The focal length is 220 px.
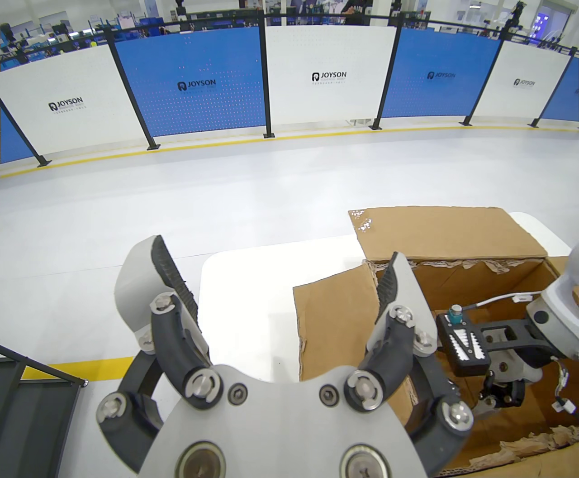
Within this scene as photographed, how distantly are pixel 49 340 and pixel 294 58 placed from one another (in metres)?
3.04

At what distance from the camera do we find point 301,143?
2559 millimetres

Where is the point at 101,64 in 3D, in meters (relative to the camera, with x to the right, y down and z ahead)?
(-1.773, -1.761, 1.943)

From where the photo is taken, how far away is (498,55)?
2.27 metres

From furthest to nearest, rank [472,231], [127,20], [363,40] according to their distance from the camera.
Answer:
[127,20]
[363,40]
[472,231]

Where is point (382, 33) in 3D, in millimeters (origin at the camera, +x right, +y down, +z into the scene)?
(1068, -2206, 2120)

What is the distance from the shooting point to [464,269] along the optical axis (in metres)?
0.33

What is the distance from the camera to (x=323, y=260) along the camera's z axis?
0.51m

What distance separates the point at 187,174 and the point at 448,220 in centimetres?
225.6

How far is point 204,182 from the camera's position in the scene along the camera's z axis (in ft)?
6.70

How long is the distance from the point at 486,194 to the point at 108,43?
378.9cm

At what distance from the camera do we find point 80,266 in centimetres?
139.2

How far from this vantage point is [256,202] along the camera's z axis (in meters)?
1.82

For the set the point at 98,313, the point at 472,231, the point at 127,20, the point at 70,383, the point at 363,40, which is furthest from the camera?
the point at 127,20

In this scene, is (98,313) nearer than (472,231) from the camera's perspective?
No

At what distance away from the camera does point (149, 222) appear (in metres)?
1.67

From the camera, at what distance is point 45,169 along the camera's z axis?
2.33 meters

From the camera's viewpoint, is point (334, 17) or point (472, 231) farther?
point (334, 17)

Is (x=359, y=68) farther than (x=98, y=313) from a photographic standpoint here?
Yes

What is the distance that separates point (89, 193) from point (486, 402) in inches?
109.87

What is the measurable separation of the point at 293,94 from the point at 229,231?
1.90m

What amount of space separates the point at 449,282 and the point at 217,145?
2.73 metres

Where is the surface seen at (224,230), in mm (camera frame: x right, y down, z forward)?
(-416, -95, 1597)
